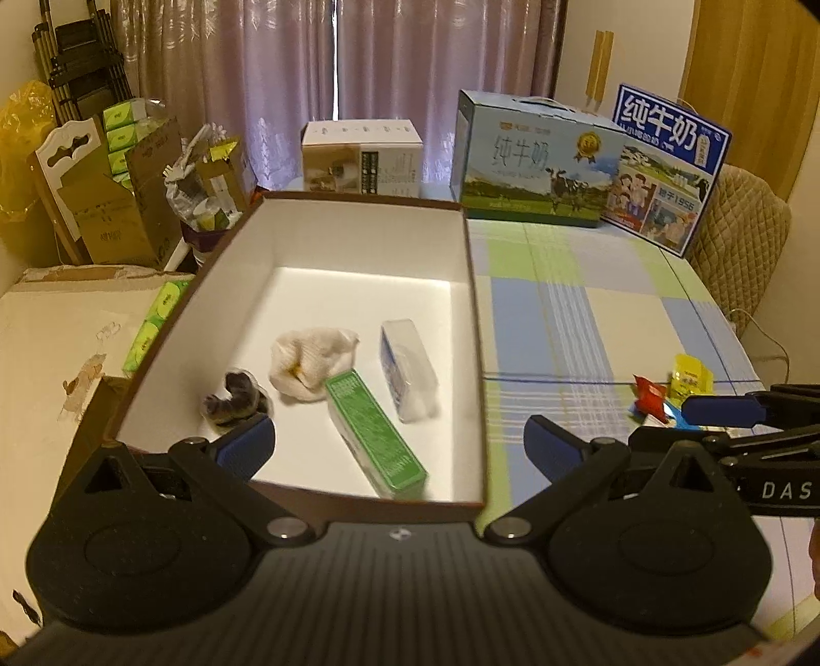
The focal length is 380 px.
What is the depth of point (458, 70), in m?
1.22
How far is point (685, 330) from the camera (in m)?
0.46
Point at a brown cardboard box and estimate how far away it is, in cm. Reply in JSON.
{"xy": [123, 227], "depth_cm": 86.5}
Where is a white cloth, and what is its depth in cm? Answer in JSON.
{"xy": [308, 357], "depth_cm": 33.7}
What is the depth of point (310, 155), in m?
0.51
